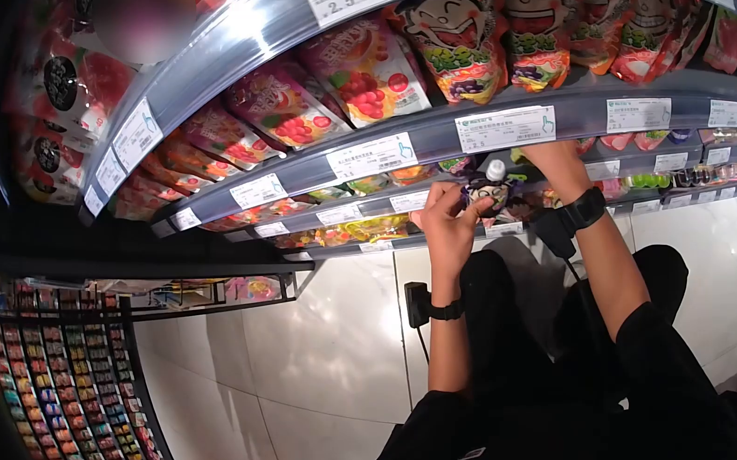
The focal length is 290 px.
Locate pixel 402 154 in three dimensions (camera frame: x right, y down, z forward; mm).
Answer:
(35, -80, 294)

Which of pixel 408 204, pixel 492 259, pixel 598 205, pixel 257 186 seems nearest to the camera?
pixel 598 205

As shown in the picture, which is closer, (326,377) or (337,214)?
(337,214)

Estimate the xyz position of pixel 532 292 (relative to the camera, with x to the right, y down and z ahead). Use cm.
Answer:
(47.3, 18.7, 72.1)

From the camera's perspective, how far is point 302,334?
1.113 metres

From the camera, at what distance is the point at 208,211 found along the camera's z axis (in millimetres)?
441

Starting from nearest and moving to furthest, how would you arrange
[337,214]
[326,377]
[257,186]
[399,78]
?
1. [399,78]
2. [257,186]
3. [337,214]
4. [326,377]

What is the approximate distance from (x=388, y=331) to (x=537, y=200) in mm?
645

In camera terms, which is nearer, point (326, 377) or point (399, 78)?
point (399, 78)

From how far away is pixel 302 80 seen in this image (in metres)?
0.212

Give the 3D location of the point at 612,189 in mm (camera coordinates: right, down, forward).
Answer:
(518, -88, 445)

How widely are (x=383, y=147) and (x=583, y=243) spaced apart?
0.275m

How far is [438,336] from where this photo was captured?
393 mm

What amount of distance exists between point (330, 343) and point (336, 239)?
47.7cm

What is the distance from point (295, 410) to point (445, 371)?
3.429 feet

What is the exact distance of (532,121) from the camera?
231 millimetres

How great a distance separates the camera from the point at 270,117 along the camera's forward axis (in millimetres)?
255

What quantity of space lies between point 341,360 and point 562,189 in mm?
978

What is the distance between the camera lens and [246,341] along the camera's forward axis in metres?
1.230

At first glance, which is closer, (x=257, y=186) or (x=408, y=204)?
(x=257, y=186)

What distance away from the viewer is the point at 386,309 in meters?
0.957

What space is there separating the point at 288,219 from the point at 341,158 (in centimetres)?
34.8

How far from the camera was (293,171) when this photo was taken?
13.79 inches
